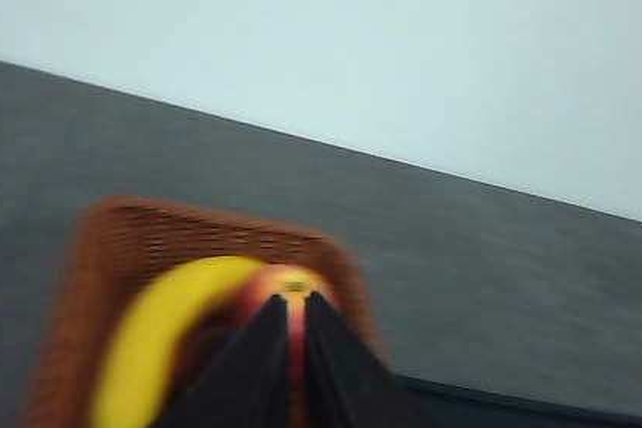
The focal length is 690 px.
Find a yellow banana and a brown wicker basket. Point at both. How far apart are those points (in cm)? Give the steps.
Yellow banana: at (190, 290), depth ~ 44.2 cm
Brown wicker basket: at (134, 238), depth ~ 48.6 cm
Offset across the image ~ 5.4 cm
Depth offset = 48.6 - 44.2 = 4.4 cm
Total distance = sqrt(offset across the image**2 + depth offset**2) = sqrt(5.4**2 + 4.4**2) = 7.0 cm
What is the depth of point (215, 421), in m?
0.081
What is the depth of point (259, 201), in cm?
66.3
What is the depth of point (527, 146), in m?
0.841
